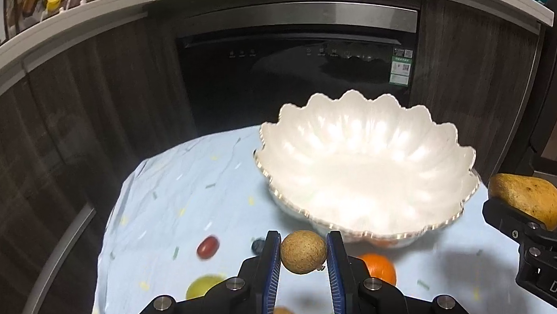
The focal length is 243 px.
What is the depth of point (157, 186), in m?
0.327
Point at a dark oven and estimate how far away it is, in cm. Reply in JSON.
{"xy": [298, 74], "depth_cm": 52.0}
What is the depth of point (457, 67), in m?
0.411
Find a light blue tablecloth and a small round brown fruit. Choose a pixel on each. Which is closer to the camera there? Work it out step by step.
Light blue tablecloth: pixel (168, 196), depth ≈ 31.2 cm
Small round brown fruit: pixel (303, 252), depth ≈ 10.5 cm
Compare the depths: 10.5 < 31.2
Closer to the camera: small round brown fruit
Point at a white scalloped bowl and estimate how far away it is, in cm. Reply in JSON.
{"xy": [366, 167], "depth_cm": 34.4}
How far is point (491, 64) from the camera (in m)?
0.375
